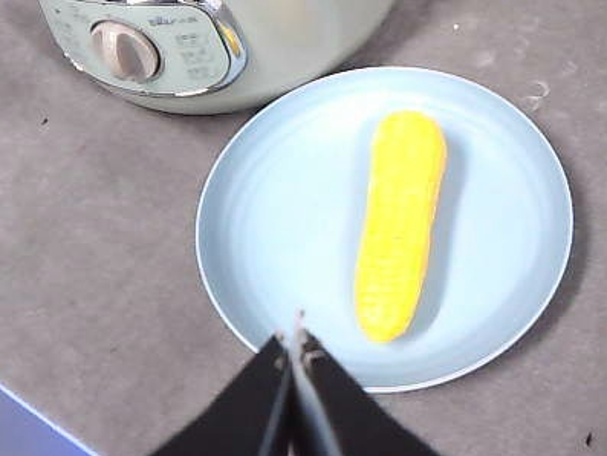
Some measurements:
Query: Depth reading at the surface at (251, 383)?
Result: 10.6 cm
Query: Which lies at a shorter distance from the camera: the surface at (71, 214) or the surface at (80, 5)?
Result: The surface at (80, 5)
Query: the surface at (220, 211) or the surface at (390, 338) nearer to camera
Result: The surface at (390, 338)
